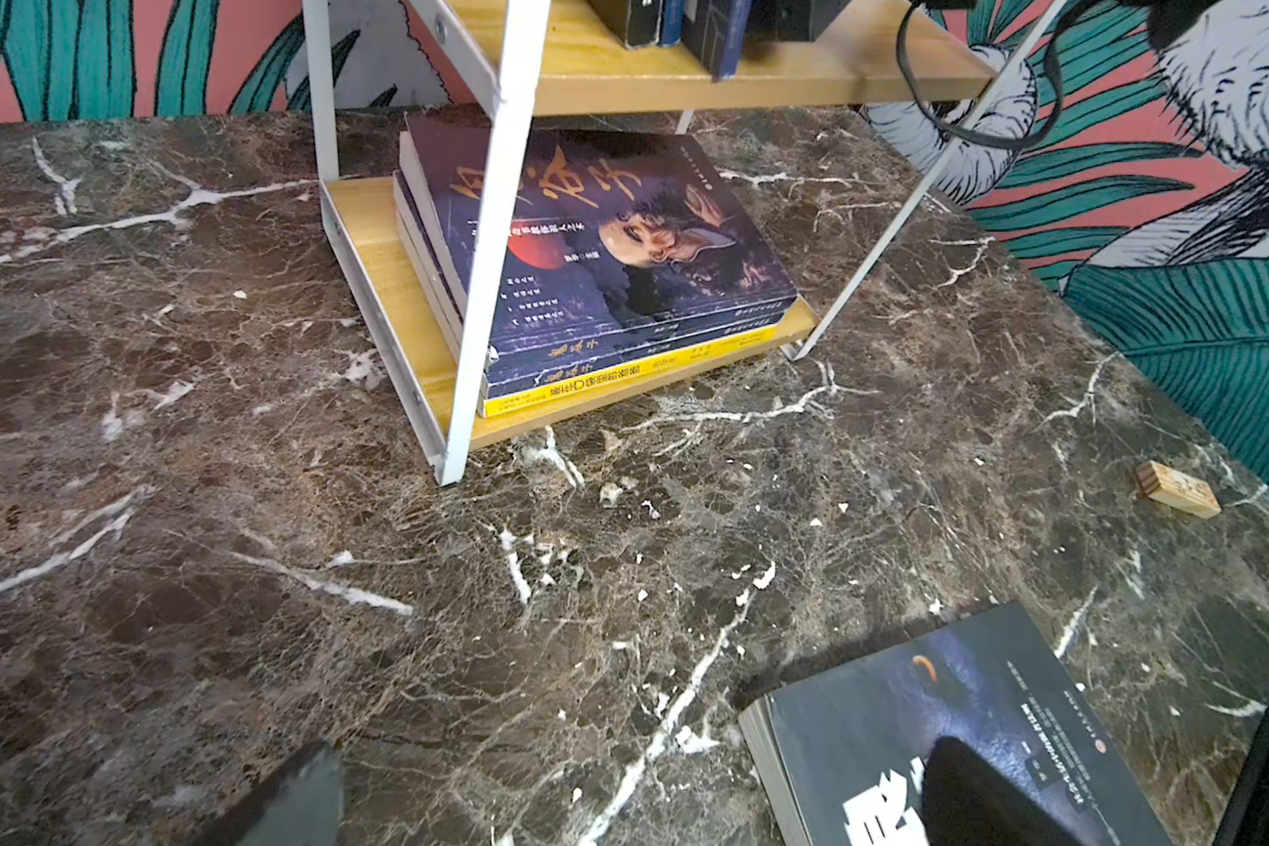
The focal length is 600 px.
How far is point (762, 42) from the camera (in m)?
0.241
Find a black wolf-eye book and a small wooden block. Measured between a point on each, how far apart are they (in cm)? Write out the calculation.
Black wolf-eye book: pixel (1017, 698), depth ≈ 33.9 cm
Small wooden block: pixel (1173, 490), depth ≈ 50.1 cm
Difference in the image plane ≈ 25.6 cm
Depth difference = 50.1 − 33.9 = 16.2 cm
Total distance = √(difference in the image plane² + depth difference²) = √(25.6² + 16.2²) = 30.3 cm
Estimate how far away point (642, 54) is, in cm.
20.0
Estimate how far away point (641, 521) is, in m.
0.348
